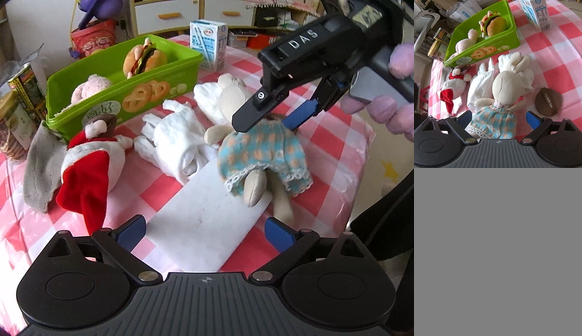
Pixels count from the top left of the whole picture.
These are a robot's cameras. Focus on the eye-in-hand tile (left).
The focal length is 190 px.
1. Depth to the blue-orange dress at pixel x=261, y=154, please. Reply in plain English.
16.7 centimetres, roughly.
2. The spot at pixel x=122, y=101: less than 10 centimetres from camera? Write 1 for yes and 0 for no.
0
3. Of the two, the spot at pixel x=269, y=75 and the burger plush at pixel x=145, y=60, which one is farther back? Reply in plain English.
The burger plush at pixel x=145, y=60 is deeper.
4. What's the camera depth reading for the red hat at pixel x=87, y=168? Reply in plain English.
Looks like 14.9 centimetres.
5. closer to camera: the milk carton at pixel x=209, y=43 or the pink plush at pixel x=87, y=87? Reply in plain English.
Going with the pink plush.
